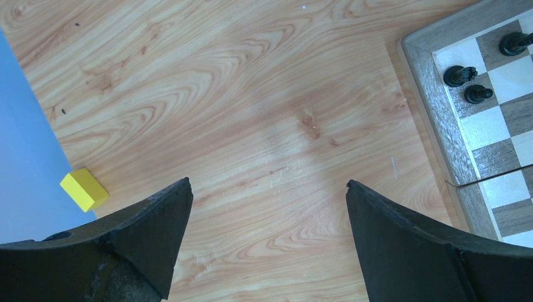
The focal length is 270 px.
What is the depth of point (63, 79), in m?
0.343
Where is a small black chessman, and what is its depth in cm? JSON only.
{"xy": [515, 42], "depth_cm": 21.0}
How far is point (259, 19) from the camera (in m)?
0.278
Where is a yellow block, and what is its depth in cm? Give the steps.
Position in the image: (80, 185)
Edge pixels: (69, 172), (98, 205)
Size in the image = √((98 - 69)² + (205 - 172)²) = 44 px
Real size ≈ 5.5 cm
Depth = focal length × real size / size in the image = 270 × 5.5 / 44 = 33.8 cm
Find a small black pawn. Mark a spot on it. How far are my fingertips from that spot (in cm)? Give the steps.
Where the fingertips would meet: pixel (268, 185), depth ≈ 14.9 cm
Small black pawn: pixel (478, 94), depth ≈ 21.9 cm
Ahead = object depth - fingertip depth = 21.9 - 14.9 = 7.0 cm
Right of the fingertips ≈ 17.0 cm
Down from the fingertips ≈ -6.6 cm
Distance = √(ahead² + right² + down²) = √(7.0² + 17.0² + (-6.6)²) = 19.5 cm
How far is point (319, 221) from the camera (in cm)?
30.7
